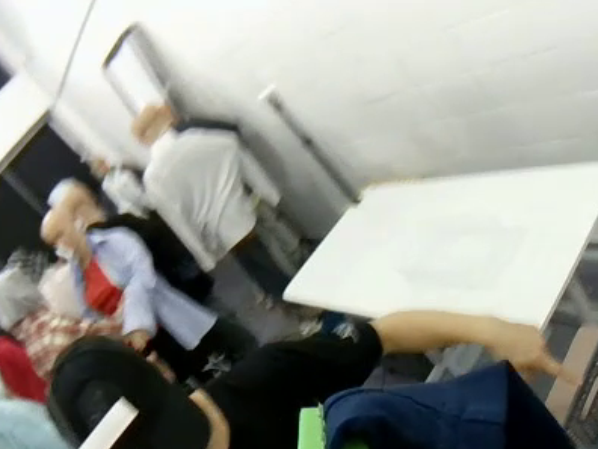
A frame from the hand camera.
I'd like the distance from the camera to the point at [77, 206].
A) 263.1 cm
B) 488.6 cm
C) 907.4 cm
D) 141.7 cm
A

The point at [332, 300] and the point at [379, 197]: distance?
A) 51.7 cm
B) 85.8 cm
A

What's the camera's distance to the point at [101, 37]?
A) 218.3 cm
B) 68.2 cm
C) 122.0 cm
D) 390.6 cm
D

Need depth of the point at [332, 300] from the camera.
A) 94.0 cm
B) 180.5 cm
B

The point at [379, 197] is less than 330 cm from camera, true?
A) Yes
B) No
A

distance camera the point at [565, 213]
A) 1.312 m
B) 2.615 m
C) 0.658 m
A

